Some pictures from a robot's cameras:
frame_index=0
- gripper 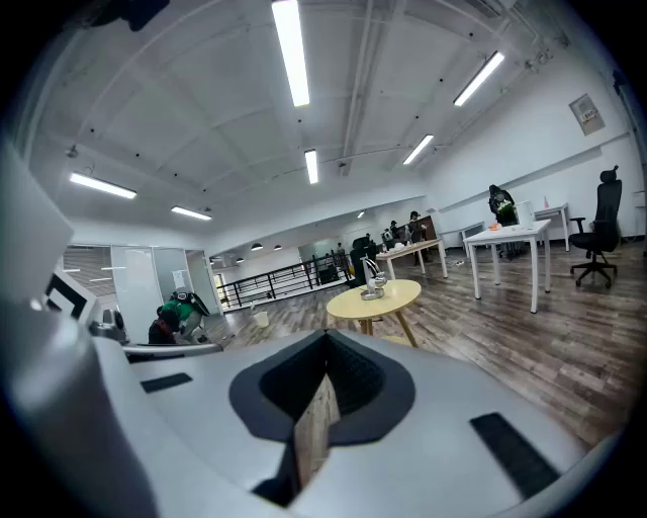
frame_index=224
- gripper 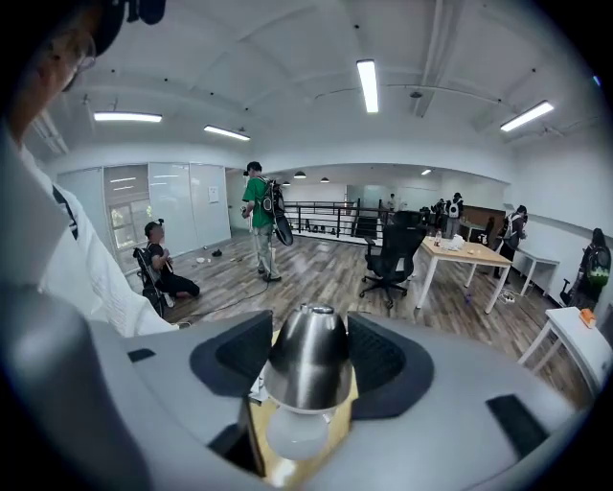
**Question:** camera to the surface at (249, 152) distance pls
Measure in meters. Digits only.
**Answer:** 4.59

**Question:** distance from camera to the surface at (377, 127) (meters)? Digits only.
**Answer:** 2.84

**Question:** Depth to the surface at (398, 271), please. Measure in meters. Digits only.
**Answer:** 1.45

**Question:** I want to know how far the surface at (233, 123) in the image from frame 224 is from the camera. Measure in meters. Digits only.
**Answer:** 3.30

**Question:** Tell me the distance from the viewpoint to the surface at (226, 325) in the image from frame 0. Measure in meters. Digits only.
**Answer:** 3.34

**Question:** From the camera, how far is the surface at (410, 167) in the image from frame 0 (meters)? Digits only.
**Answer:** 4.68

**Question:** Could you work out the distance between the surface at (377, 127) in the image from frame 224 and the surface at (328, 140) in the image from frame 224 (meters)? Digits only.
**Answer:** 1.35

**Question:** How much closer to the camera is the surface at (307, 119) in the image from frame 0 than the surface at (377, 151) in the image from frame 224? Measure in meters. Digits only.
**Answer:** 0.60

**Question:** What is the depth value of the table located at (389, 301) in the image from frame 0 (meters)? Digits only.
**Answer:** 0.75

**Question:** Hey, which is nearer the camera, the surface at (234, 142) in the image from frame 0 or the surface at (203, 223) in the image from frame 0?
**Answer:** surface at (234, 142) in the image from frame 0

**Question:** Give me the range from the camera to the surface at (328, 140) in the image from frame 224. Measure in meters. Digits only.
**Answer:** 3.45

